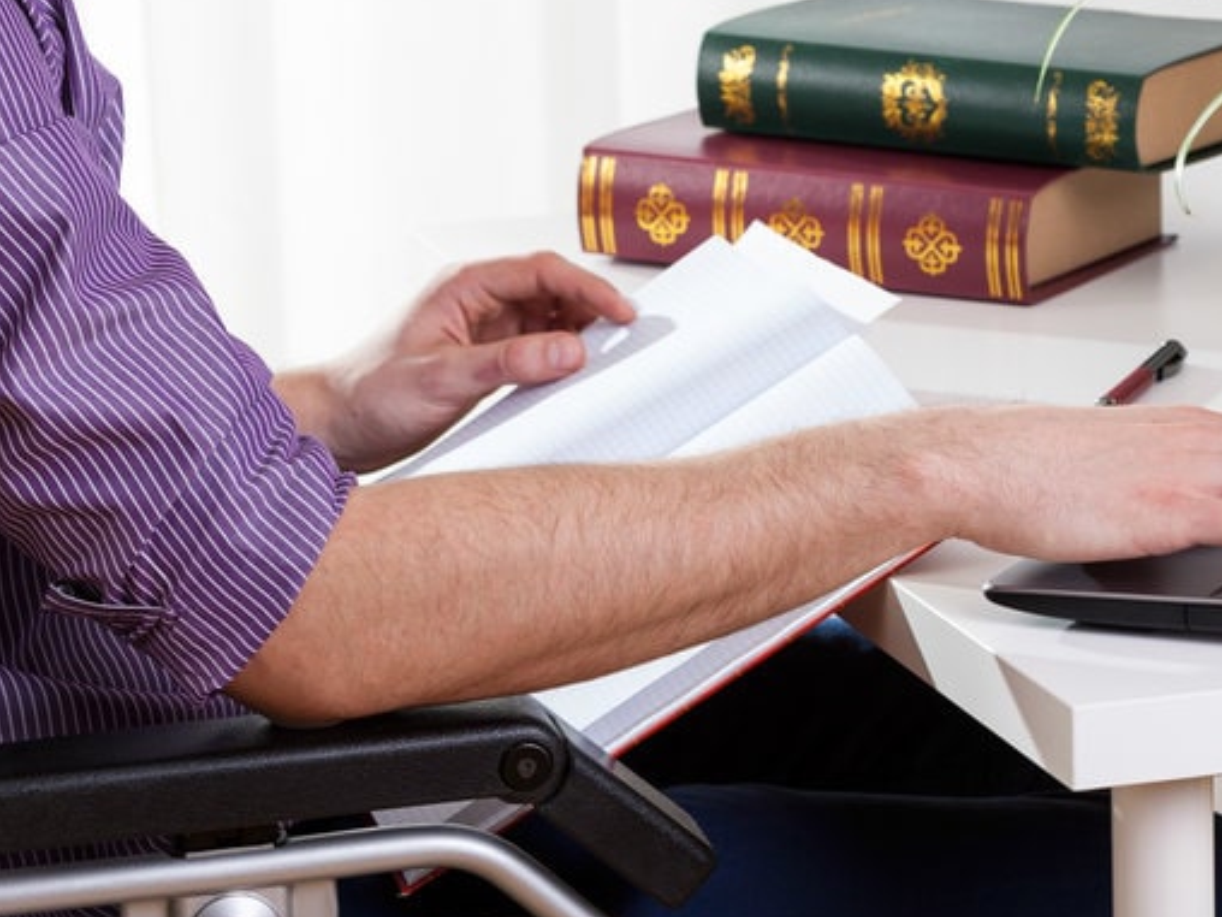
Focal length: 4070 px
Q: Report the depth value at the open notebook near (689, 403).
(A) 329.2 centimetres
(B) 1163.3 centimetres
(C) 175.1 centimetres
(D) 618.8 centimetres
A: (C) 175.1 centimetres
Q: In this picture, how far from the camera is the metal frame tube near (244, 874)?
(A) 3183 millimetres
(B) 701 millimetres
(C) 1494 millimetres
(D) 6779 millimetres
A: (C) 1494 millimetres
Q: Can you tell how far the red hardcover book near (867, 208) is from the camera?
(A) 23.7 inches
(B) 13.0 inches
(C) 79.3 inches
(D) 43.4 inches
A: (C) 79.3 inches
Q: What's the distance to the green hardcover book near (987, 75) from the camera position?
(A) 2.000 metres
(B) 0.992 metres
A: (A) 2.000 metres
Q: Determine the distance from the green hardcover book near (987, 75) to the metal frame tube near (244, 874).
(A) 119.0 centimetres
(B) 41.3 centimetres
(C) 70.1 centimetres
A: (C) 70.1 centimetres
